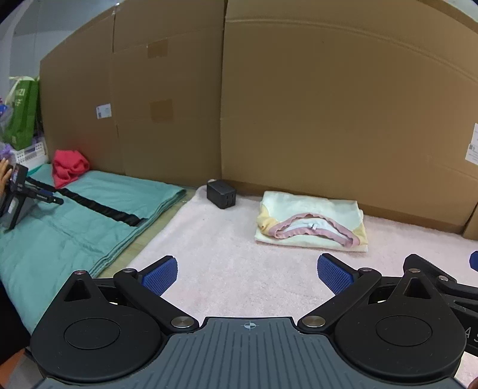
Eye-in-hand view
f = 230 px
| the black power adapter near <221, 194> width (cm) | 7 |
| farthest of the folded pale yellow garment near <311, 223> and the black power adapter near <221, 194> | black power adapter |
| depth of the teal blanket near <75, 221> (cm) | 40 |
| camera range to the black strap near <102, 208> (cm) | 45 |
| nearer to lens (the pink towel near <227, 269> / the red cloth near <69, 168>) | pink towel |
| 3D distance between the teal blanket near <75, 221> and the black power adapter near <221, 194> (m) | 0.35 |
